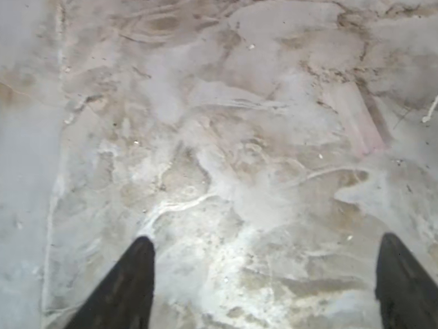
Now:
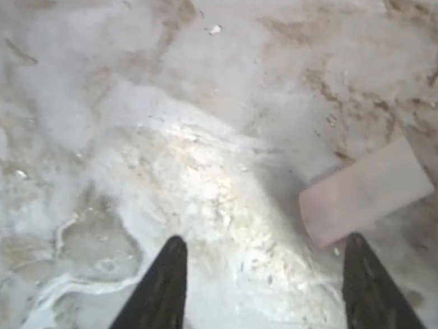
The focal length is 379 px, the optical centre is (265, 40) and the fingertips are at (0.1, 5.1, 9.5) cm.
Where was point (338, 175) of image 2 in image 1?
[318, 114]
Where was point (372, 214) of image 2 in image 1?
[338, 131]
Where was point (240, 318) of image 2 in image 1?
[269, 207]
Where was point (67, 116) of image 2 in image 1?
[167, 105]
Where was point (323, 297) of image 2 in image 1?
[315, 184]
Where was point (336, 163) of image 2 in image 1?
[317, 107]
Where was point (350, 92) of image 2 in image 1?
[322, 69]
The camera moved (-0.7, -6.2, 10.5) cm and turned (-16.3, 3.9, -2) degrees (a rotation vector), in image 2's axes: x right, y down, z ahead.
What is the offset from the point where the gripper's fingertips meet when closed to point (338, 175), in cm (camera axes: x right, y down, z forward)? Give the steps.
In image 1: (318, 114)
Lens distortion: small
Without the rotation = (318, 114) rotated by (16.3, -3.9, 2) degrees = (290, 6)
Shift in y = 6 - 175 = -169 px
Pixels from centre = 6 - 40 = -34 px
Depth = (focal length · move down - pixels from centre · move ahead) / shift = (379 · (-6.2) - (-34) · 10.5) / (-169) = (-2349.8 - (-357)) / (-169) = -1992.8 / (-169) = 11.8 cm
Right of the camera ≈ 2.3 cm
Down from the camera ≈ 3.9 cm
From the fingertips = (right, down, depth) - fingertips = (2.3, 3.9, 11.8) - (0.1, 5.1, 9.5) = (2.2, -1.2, 2.3) cm
If I closed now, would that point be between the fingertips? no
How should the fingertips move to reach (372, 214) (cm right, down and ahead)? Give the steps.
In image 1: (338, 131)
Lens distortion: small
Without the rotation = (338, 131) rotated by (16.3, -3.9, 2) degrees = (309, 23)
Shift in y = 23 - 214 = -191 px
Pixels from centre = 23 - 40 = -17 px
Depth = (focal length · move down - pixels from centre · move ahead) / shift = (379 · (-6.2) - (-17) · 10.5) / (-191) = (-2349.8 - (-178.5)) / (-191) = -2171.3 / (-191) = 11.4 cm
Right of the camera ≈ 3.2 cm
Down from the camera ≈ 4.9 cm
From the fingertips = (right, down, depth) - fingertips = (3.2, 4.9, 11.4) - (0.1, 5.1, 9.5) = (3.1, -0.2, 1.9) cm
If I closed now, would that point be between the fingertips? no
